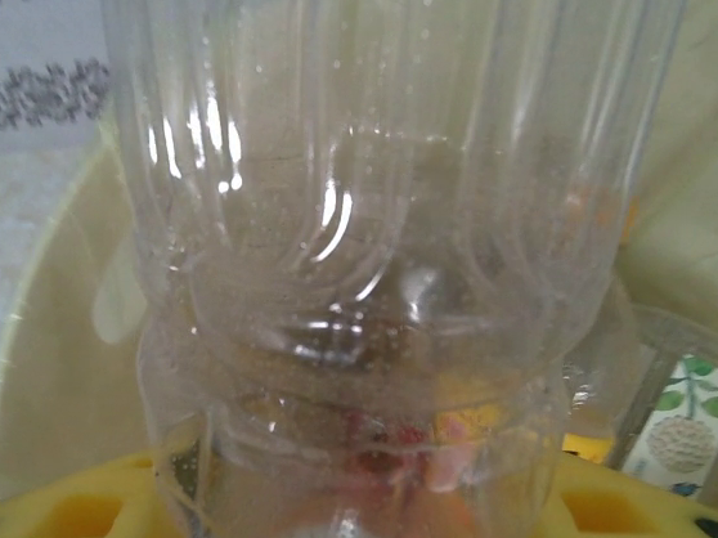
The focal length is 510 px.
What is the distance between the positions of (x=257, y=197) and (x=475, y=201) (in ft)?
0.262

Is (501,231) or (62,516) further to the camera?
(501,231)

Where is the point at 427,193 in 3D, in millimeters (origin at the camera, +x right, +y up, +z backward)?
(25, 28, -189)

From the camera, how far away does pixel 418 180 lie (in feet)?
0.619

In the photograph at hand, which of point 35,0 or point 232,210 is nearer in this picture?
point 232,210

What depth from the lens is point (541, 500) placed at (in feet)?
0.226

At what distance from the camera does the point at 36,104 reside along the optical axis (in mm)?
449

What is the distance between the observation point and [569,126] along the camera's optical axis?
19.0 cm

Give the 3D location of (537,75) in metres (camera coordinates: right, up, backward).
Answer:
(0.065, 0.071, -0.187)

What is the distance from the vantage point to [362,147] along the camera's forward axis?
0.607 feet

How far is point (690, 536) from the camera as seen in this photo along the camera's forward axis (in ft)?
0.199

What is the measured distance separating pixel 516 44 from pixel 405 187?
0.213 feet

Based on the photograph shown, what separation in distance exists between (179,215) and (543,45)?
14.4cm

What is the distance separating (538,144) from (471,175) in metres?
0.028

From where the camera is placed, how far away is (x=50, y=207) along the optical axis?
0.483 m

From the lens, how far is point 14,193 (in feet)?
1.614

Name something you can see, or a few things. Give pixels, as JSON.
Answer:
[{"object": "clear ribbed bottle", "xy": [367, 281]}]

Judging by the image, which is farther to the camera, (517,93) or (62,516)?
(517,93)
